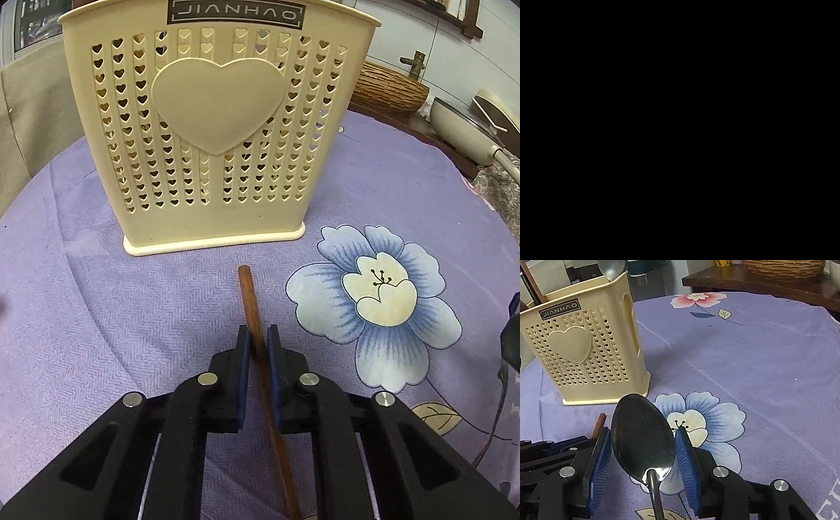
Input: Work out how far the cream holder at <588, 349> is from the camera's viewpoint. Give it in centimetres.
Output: 21.3 centimetres.
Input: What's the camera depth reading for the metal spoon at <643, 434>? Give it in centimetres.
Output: 11.7 centimetres.
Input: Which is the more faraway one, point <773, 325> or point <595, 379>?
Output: Point <773, 325>.
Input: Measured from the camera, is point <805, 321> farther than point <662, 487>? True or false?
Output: True.
